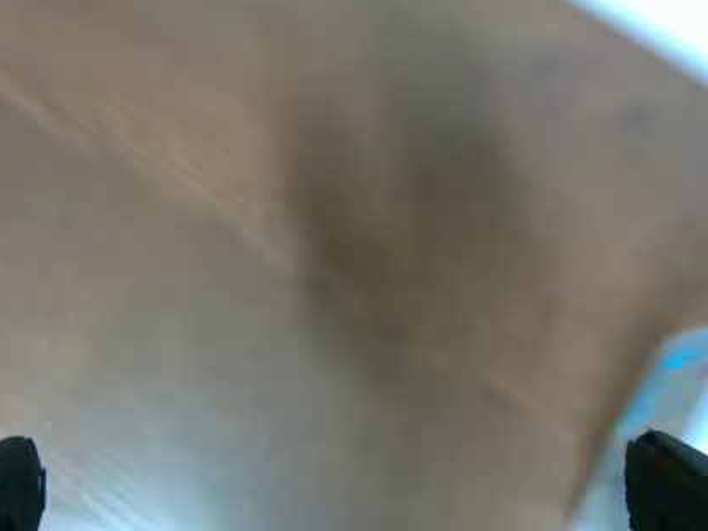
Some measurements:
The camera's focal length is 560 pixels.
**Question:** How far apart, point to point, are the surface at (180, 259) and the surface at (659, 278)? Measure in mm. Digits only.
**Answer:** 350

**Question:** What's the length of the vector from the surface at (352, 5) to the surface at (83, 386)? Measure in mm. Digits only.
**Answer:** 335

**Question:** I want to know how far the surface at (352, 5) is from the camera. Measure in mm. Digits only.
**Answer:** 435

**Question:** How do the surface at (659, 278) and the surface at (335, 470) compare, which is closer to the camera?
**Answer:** surface at (335, 470)

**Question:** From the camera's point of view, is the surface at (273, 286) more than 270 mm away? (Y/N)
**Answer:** Y

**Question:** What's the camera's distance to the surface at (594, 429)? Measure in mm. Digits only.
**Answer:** 380

